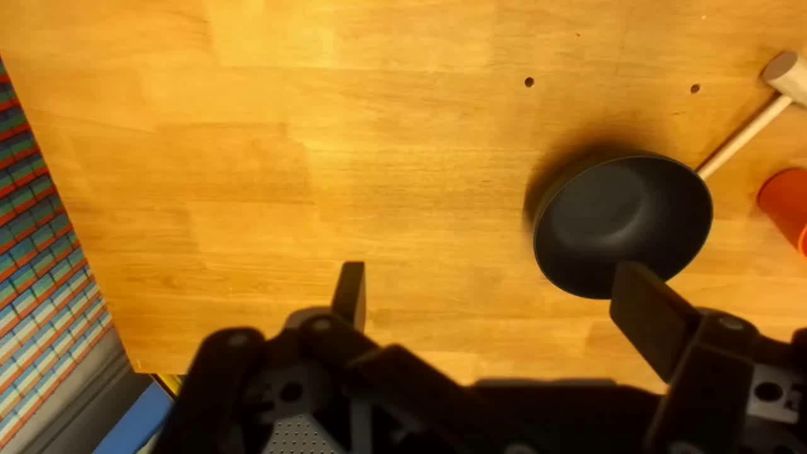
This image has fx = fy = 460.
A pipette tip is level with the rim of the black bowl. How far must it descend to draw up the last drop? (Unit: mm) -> around 59 mm
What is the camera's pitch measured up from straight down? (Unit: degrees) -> around 32°
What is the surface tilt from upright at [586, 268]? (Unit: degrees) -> around 27°
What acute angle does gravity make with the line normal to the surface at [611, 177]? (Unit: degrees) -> around 0°
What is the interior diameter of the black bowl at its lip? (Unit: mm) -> around 163 mm
